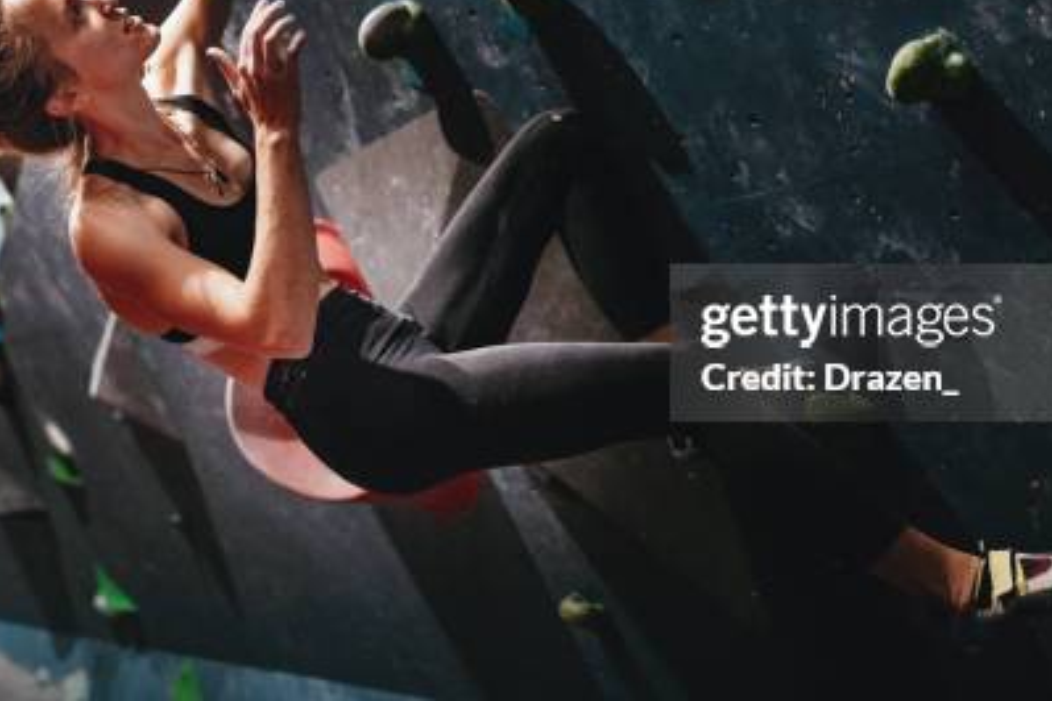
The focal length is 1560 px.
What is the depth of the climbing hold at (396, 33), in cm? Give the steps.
Edge pixels: (360, 20), (427, 20)
Physical span ≈ 8.8 cm
Span in the image = 427 − 360 = 67 px
Depth = focal length × physical span ÷ span in the image = 1560 × 8.8 ÷ 67 = 204.9 cm
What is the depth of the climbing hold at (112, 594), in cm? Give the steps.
Edge pixels: (96, 566), (136, 613)
Physical span ≈ 11.6 cm
Span in the image = √((136 − 96)² + (613 − 566)²) = 62 px
Depth = focal length × physical span ÷ span in the image = 1560 × 11.6 ÷ 62 = 291.9 cm
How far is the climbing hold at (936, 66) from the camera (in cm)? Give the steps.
Edge pixels: (886, 72), (977, 72)
Physical span ≈ 9.5 cm
Span in the image = 977 − 886 = 91 px
Depth = focal length × physical span ÷ span in the image = 1560 × 9.5 ÷ 91 = 162.9 cm
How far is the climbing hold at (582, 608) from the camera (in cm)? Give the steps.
Edge pixels: (557, 602), (604, 622)
Physical span ≈ 6.8 cm
Span in the image = √((604 − 557)² + (622 − 602)²) = 51 px
Depth = focal length × physical span ÷ span in the image = 1560 × 6.8 ÷ 51 = 208.0 cm
